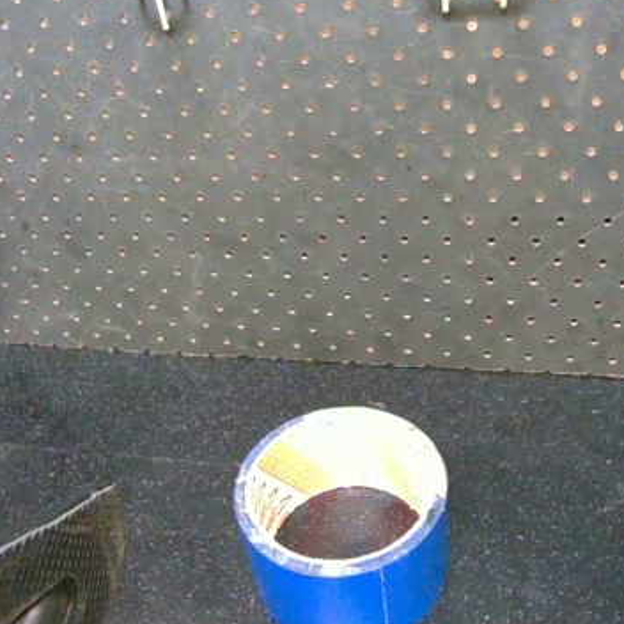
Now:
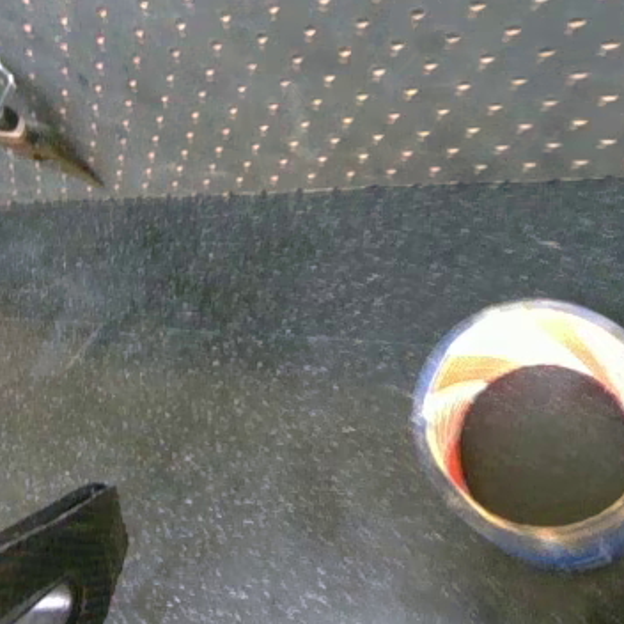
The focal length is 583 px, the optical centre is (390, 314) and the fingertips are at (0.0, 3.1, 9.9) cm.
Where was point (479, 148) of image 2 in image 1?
[333, 329]
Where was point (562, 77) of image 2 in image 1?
[395, 278]
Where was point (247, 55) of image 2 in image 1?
[169, 228]
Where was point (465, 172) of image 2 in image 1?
[320, 351]
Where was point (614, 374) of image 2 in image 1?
[409, 476]
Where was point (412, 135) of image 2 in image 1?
[282, 312]
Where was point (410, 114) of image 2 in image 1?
[283, 293]
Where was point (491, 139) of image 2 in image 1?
[343, 323]
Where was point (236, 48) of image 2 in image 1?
[163, 222]
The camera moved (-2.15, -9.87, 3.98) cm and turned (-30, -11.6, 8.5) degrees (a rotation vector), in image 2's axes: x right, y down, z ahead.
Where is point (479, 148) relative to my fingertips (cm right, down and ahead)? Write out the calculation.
Same point in image 1: (333, 329)
Lens distortion: small
Corrected for the turn = (333, 329) rotated by (30, 11.6, -8.5) degrees = (432, -3)
Shift in y = -3 - 148 = -151 px
Pixels from centre = -3 - 314 = -317 px
Depth = (focal length * move down - pixels from centre * move ahead) / shift = (583 * (-9.87) - (-317) * 3.98) / (-151) = (-5754.21 - (-1261.66)) / (-151) = -4492.55 / (-151) = 29.8 cm
Right of the camera = (x - centre x) * depth / focal length = (479 - 390) * 29.8 / 583 = 4.5 cm
Down from the camera = (y - centre y) * depth / focal length = (148 - 314) * 29.8 / 583 = -8.5 cm
From the fingertips = (right, down, depth) - fingertips = (4.5, -8.5, 29.8) - (0.0, 3.1, 9.9) = (4.5, -11.6, 19.9) cm
Would the fingertips close on that exact spot? no
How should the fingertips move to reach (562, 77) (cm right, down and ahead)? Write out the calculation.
Same point in image 1: (395, 278)
Lens distortion: small
Corrected for the turn = (395, 278) rotated by (30, 11.6, -8.5) degrees = (497, -89)
Shift in y = -89 - 77 = -166 px
Pixels from centre = -89 - 314 = -403 px
Depth = (focal length * move down - pixels from centre * move ahead) / shift = (583 * (-9.87) - (-403) * 3.98) / (-166) = (-5754.21 - (-1603.94)) / (-166) = -4150.27 / (-166) = 25.0 cm
Right of the camera ~ 7.5 cm
Down from the camera ~ -10.3 cm
From the fingertips = (right, down, depth) - fingertips = (7.5, -10.3, 25.0) - (0.0, 3.1, 9.9) = (7.5, -13.4, 15.1) cm
Would the fingertips close on that exact spot? no
